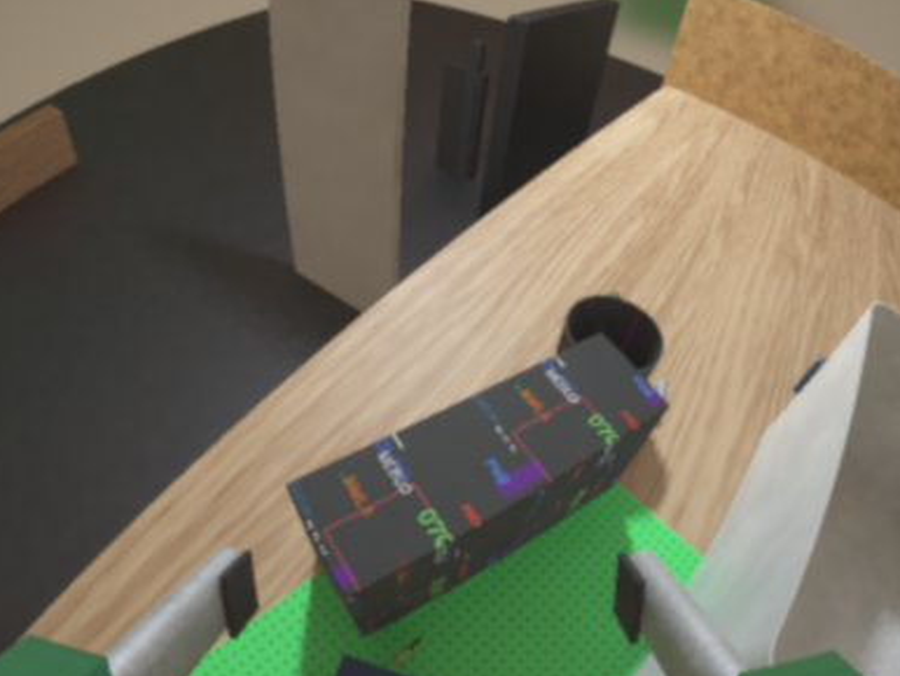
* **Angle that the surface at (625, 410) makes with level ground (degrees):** 0°
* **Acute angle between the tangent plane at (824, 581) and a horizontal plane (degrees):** 0°
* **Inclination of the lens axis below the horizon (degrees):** 48°
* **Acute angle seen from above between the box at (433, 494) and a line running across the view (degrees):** 32°
